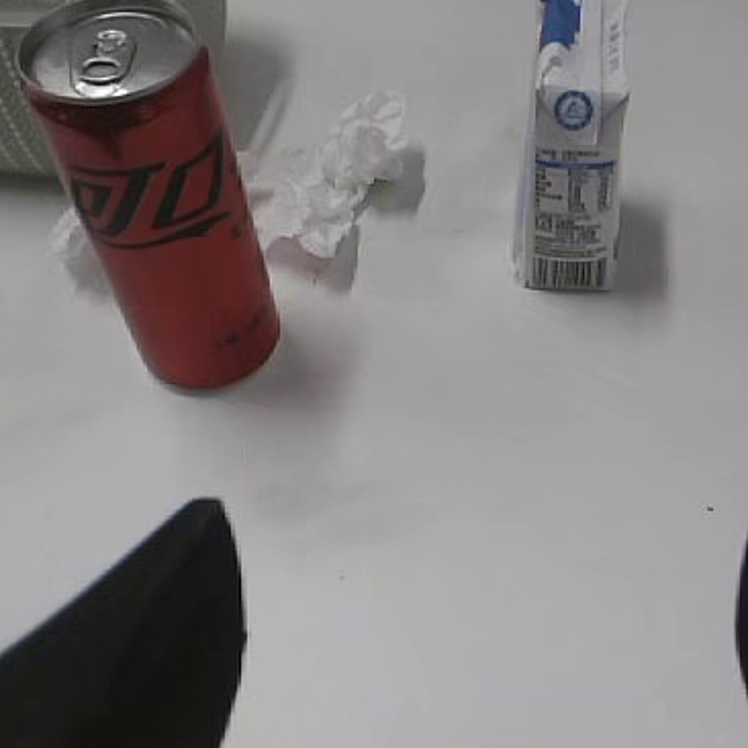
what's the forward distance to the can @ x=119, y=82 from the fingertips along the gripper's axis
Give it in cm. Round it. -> Approximately 20 cm.
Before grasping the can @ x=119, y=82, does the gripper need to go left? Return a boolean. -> True
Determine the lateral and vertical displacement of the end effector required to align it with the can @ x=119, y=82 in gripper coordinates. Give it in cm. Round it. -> Left 11 cm, then up 3 cm.
